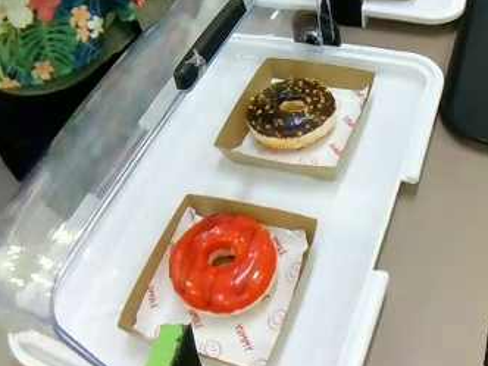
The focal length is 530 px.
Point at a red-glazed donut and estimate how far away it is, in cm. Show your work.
Position in the image: (228, 288)
Opposite edges: (171, 264), (275, 264)
Size in pixels = 275 - 171 = 104 px
Actual size ≈ 8.8 cm
Distance from the camera = focal length · actual size / size in pixels = 530 · 8.8 / 104 = 44.8 cm
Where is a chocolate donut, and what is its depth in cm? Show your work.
Position in the image: (293, 112)
Opposite edges: (247, 113), (337, 113)
Size in pixels = 337 - 247 = 90 px
Actual size ≈ 9.2 cm
Distance from the camera = focal length · actual size / size in pixels = 530 · 9.2 / 90 = 54.2 cm
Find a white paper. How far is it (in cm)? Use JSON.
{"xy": [240, 340], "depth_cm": 41.8}
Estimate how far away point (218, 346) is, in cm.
41.6
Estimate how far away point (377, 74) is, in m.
0.603
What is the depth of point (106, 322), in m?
0.444
